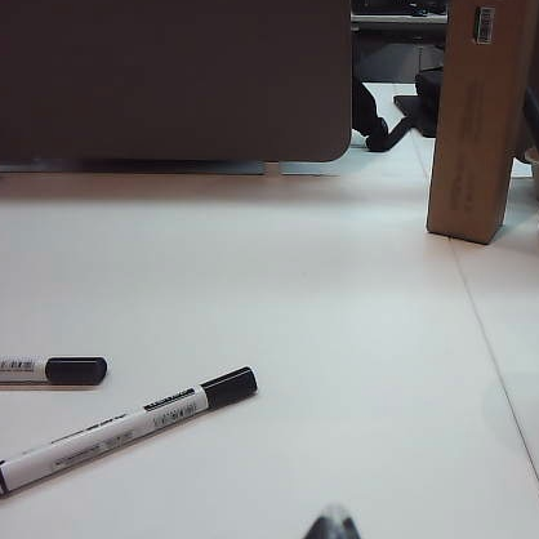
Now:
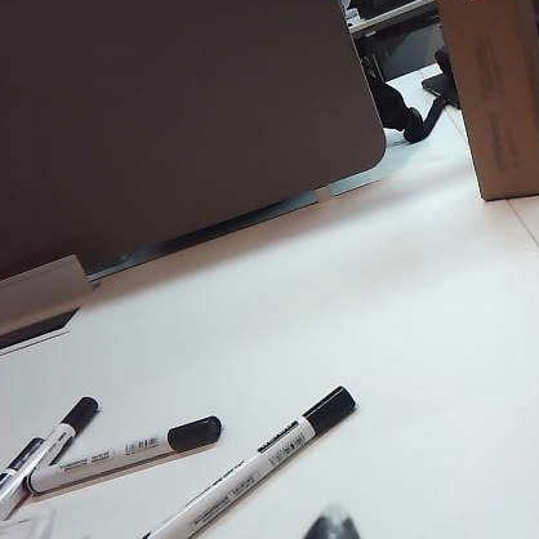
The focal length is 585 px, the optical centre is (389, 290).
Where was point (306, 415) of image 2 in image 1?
[204, 386]
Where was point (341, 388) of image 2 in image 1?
[247, 369]
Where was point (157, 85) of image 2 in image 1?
[140, 0]
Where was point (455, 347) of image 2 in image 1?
[369, 362]
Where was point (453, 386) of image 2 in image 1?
[358, 399]
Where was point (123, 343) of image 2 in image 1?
[15, 250]
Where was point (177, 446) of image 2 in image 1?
[53, 378]
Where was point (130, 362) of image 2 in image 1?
[19, 273]
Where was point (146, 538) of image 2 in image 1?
out of view
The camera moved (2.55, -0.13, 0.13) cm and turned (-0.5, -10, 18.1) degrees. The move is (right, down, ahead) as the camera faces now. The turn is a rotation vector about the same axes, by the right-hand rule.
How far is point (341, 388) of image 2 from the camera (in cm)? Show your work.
In image 1: (247, 369)
Lens distortion: small
With the camera's turn undone = (247, 369) rotated by (0.5, 10, -18.1) degrees = (380, 386)
Shift in x = 380 - 341 = 39 px
Pixels from centre = 380 - 389 = -9 px
Depth = (focal length · move right - pixels from centre · move ahead) / shift = (585 · 2.55 - (-9) · 0.13) / 39 = (1491.75 - (-1.17)) / 39 = 1492.92 / 39 = 38.3 cm
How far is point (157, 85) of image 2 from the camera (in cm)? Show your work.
In image 1: (140, 0)
Lens distortion: small
With the camera's turn undone = (140, 0) rotated by (0.5, 10, -18.1) degrees = (179, 84)
Shift in x = 179 - 157 = 22 px
Pixels from centre = 179 - 389 = -210 px
Depth = (focal length · move right - pixels from centre · move ahead) / shift = (585 · 2.55 - (-210) · 0.13) / 22 = (1491.75 - (-27.3)) / 22 = 1519.05 / 22 = 69.0 cm
